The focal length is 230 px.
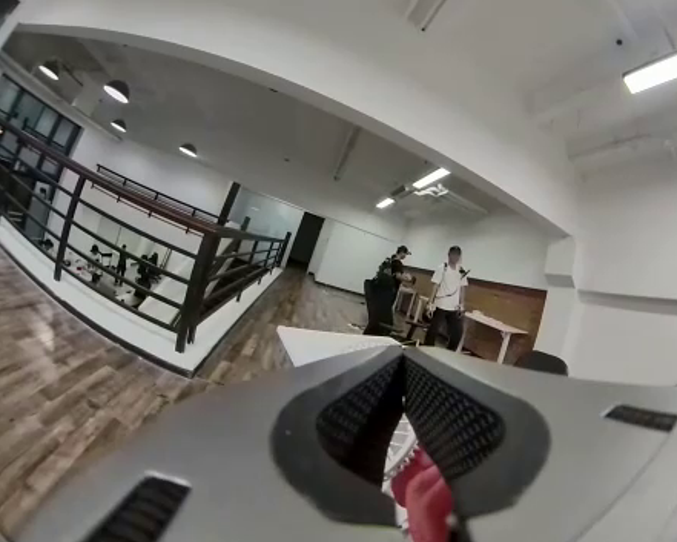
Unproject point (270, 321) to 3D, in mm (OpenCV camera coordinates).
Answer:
(-852, 640, 2989)

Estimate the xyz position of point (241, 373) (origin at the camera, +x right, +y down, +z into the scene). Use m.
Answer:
(-0.742, 0.777, 1.738)

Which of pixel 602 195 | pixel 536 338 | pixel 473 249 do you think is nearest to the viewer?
pixel 602 195

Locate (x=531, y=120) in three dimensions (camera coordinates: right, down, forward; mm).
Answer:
(2081, -1640, 1617)

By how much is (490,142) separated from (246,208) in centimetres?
552.1

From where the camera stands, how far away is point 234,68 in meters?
1.367

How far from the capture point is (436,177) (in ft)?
10.804

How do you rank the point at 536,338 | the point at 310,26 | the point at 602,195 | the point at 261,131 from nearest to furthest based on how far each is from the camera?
the point at 310,26
the point at 602,195
the point at 536,338
the point at 261,131

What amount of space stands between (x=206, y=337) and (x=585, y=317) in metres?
3.854

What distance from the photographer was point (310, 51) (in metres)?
1.341

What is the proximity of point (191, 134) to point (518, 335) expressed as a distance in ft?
26.081

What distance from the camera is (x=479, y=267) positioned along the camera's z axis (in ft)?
12.500

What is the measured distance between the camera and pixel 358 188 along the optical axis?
5412 mm

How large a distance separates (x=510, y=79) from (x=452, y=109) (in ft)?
3.239

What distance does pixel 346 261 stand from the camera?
18.588ft

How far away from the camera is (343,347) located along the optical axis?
3.036 feet

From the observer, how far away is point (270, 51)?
4.280 feet

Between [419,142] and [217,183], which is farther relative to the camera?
[217,183]

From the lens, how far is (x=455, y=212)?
4860 mm

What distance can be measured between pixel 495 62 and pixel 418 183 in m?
2.459

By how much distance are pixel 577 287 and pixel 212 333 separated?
3800 mm

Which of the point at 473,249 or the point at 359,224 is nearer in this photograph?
the point at 473,249

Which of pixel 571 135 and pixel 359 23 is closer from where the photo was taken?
pixel 359 23
